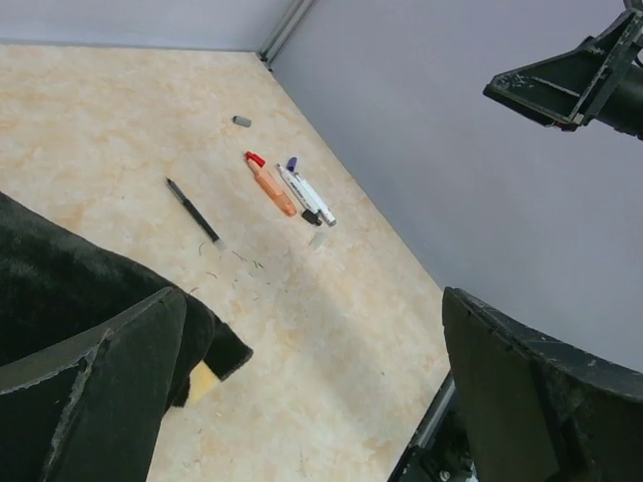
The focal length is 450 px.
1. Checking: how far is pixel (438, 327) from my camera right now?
Pixel (438, 327) sits about 0.787 meters away.
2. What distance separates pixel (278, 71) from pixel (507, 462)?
Estimated: 1.001 meters.
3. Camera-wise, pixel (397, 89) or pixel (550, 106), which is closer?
Pixel (550, 106).
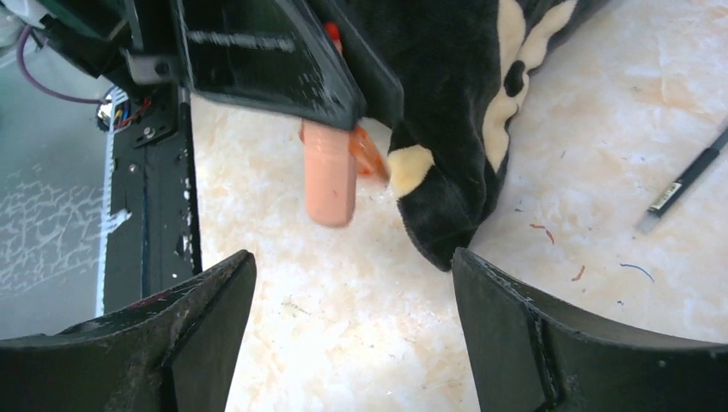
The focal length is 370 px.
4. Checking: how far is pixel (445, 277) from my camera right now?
Pixel (445, 277) sits about 0.304 meters away.
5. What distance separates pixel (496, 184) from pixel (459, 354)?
Estimated: 0.134 meters.
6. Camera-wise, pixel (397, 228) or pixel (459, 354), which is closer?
Pixel (459, 354).
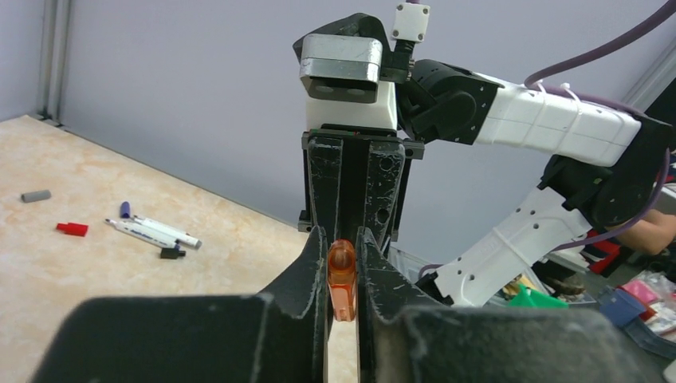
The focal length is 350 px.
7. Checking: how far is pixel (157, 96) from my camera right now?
Pixel (157, 96) sits about 0.686 meters away.
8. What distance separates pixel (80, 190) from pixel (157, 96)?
Estimated: 0.245 meters.
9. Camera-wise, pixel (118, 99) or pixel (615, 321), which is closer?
Pixel (118, 99).
